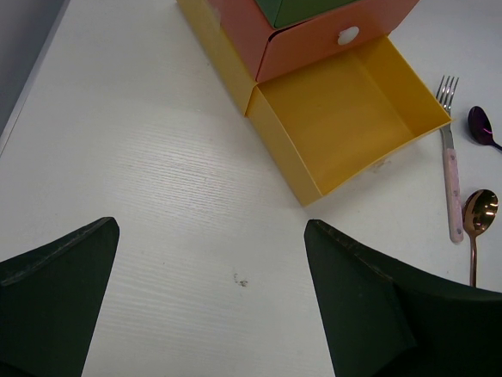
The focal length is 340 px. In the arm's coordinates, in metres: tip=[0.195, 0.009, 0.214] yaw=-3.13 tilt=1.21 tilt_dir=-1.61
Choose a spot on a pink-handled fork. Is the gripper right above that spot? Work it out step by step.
Pink-handled fork: pixel (450, 182)
Going straight down, the gripper lands at: (196, 267)
Offset right in the image ≈ 0.299 m
Offset up in the image ≈ 0.100 m
Image right, in the arm's axes = (cos(yaw), sin(yaw)) = (cos(-3.13), sin(-3.13)) = (-1.000, -0.012)
Image up, in the arm's axes = (-sin(yaw), cos(yaw)) = (0.012, -1.000)
Move = offset right × image right + offset up × image up = 0.299 × (-1.000, -0.012) + 0.100 × (0.012, -1.000) = (-0.298, -0.104) m
Target = tip + move = (0.195, 0.009) + (-0.298, -0.104) = (-0.103, -0.095) m
Length of the move = √((-0.298)² + (-0.104)²) = 0.316 m
Lined up (within 0.02 m)? 0.316 ≥ 0.02, so no
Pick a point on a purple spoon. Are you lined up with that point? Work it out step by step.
Purple spoon: pixel (484, 126)
Going straight down, the gripper lands at: (196, 267)
Offset right in the image ≈ 0.353 m
Offset up in the image ≈ 0.172 m
Image right, in the arm's axes = (cos(yaw), sin(yaw)) = (cos(-3.13), sin(-3.13)) = (-1.000, -0.012)
Image up, in the arm's axes = (-sin(yaw), cos(yaw)) = (0.012, -1.000)
Move = offset right × image right + offset up × image up = 0.353 × (-1.000, -0.012) + 0.172 × (0.012, -1.000) = (-0.351, -0.176) m
Target = tip + move = (0.195, 0.009) + (-0.351, -0.176) = (-0.156, -0.167) m
Length of the move = √((-0.351)² + (-0.176)²) = 0.393 m
Lined up (within 0.02 m)? 0.393 ≥ 0.02, so no
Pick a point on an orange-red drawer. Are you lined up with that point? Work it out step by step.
Orange-red drawer: pixel (313, 45)
Going straight down, the gripper lands at: (196, 267)
Offset right in the image ≈ 0.100 m
Offset up in the image ≈ 0.192 m
Image right, in the arm's axes = (cos(yaw), sin(yaw)) = (cos(-3.13), sin(-3.13)) = (-1.000, -0.012)
Image up, in the arm's axes = (-sin(yaw), cos(yaw)) = (0.012, -1.000)
Move = offset right × image right + offset up × image up = 0.100 × (-1.000, -0.012) + 0.192 × (0.012, -1.000) = (-0.098, -0.193) m
Target = tip + move = (0.195, 0.009) + (-0.098, -0.193) = (0.097, -0.184) m
Length of the move = √((-0.098)² + (-0.193)²) = 0.216 m
Lined up (within 0.02 m)? 0.216 ≥ 0.02, so no
